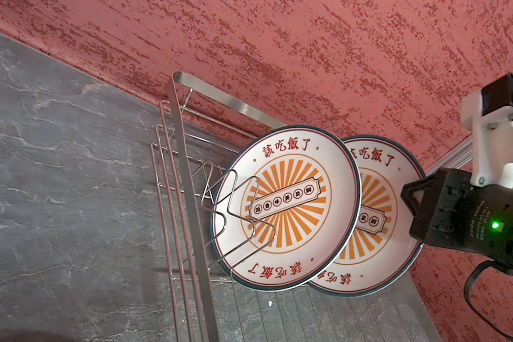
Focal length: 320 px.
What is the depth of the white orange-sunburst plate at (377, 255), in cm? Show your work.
Actual span ≈ 18.0 cm
Edges: (358, 295), (394, 142)
Apparent span = √((394 - 358)² + (295 - 142)²) = 157 px
Distance = focal length · actual span / apparent span = 320 · 18.0 / 157 = 36.7 cm
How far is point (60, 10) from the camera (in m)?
0.390
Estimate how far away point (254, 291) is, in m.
0.396
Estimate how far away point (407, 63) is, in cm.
54.3
